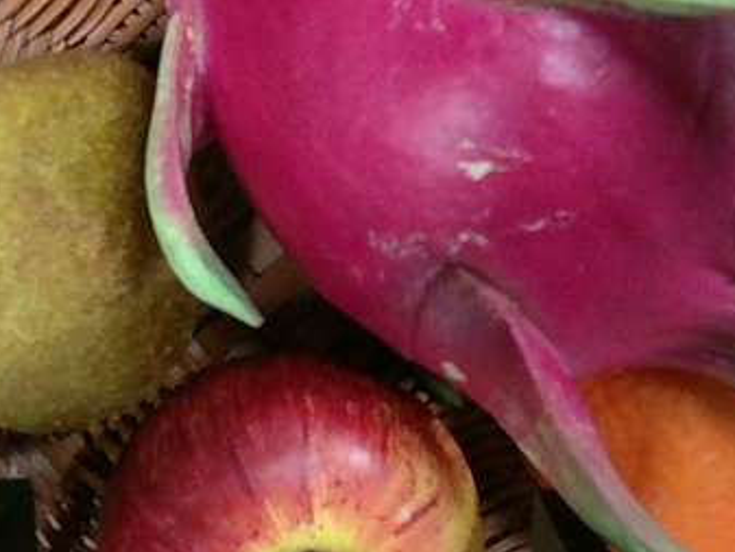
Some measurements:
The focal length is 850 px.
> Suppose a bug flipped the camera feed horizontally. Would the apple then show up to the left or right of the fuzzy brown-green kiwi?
left
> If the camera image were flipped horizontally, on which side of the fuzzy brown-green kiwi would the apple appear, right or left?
left
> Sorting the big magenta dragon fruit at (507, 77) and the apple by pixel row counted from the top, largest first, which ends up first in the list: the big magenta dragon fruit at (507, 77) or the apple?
the apple
